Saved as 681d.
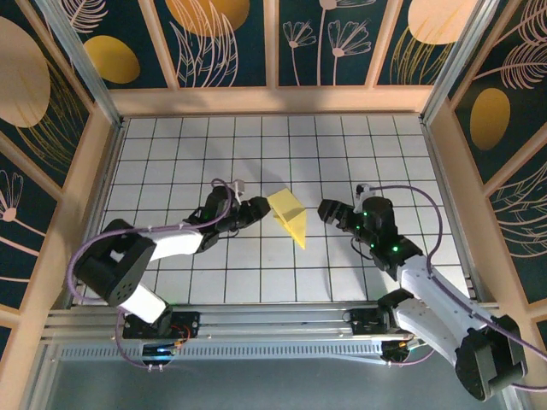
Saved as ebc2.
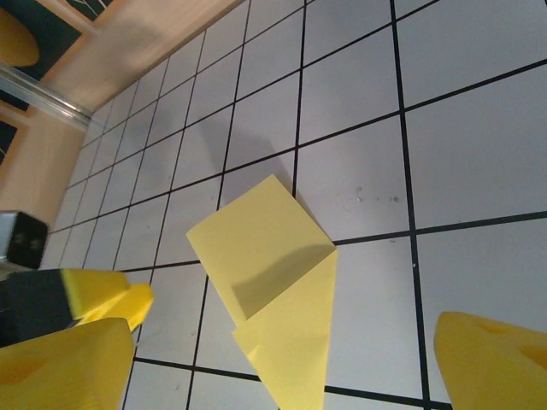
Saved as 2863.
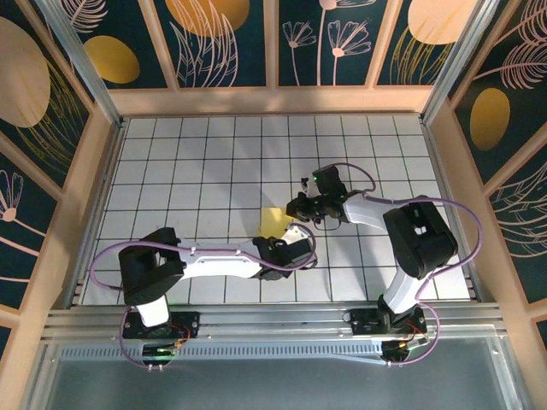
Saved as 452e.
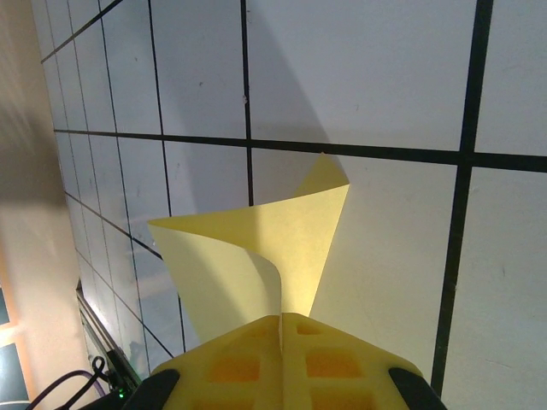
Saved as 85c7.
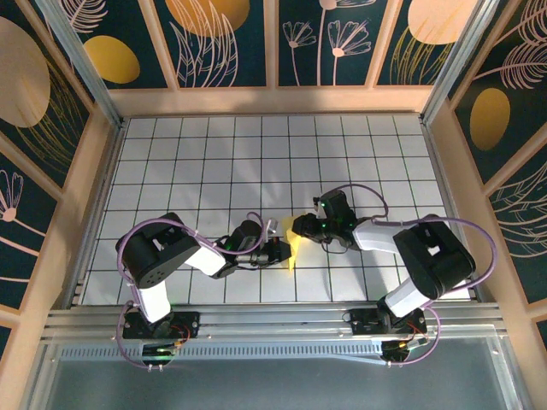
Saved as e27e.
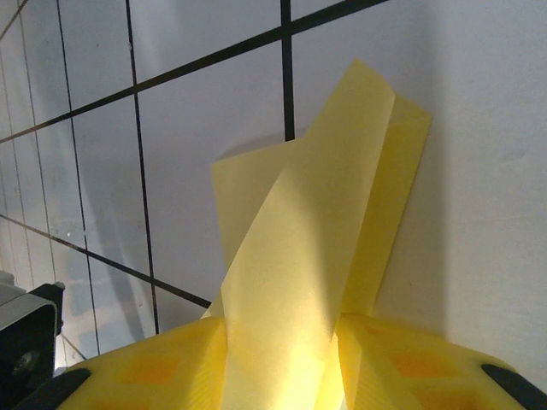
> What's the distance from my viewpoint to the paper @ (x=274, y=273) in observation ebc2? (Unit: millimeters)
About 270 millimeters
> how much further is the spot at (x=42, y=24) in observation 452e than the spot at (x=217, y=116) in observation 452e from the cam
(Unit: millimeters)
About 271 millimeters
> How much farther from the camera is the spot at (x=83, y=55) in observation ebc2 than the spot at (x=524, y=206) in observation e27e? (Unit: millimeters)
597 millimeters
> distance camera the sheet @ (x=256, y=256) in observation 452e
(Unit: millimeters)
About 121 millimeters
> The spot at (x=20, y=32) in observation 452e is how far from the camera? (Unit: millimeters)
About 536 millimeters
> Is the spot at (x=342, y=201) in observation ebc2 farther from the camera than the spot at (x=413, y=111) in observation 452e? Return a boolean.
True
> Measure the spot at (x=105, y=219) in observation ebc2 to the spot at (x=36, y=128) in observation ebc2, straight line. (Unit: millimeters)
About 408 millimeters
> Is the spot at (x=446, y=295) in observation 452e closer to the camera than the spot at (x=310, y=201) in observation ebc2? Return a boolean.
True
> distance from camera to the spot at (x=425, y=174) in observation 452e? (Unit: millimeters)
About 104 millimeters
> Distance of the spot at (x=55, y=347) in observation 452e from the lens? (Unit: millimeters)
About 657 millimeters
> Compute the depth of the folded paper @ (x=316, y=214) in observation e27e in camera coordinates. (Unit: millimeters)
About 94 millimeters
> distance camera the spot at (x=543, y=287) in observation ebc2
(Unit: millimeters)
About 172 millimeters
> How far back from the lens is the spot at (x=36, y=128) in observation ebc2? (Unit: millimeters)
About 762 millimeters
